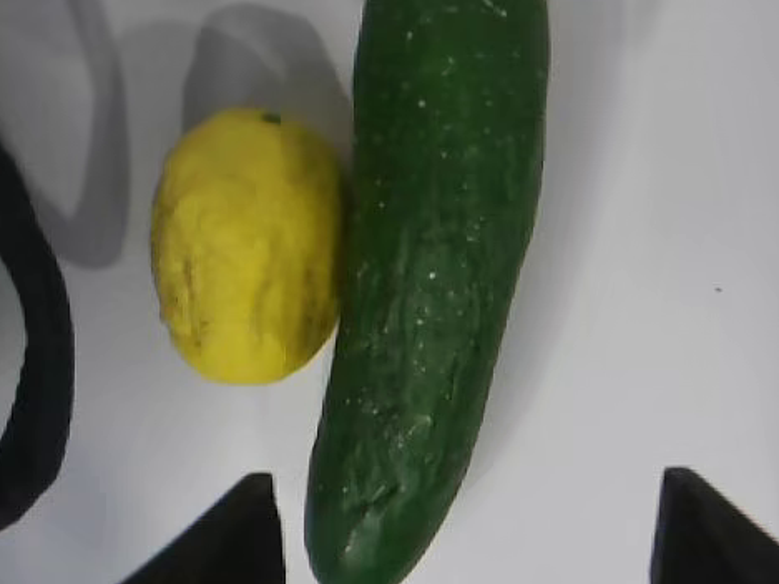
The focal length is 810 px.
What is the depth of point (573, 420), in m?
0.225
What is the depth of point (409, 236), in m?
0.176
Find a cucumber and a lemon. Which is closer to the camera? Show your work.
Cucumber: pixel (450, 78), depth ≈ 16.3 cm
Lemon: pixel (246, 204), depth ≈ 18.3 cm
Depths: 16.3 < 18.3
Closer: cucumber
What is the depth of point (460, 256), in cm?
17.5
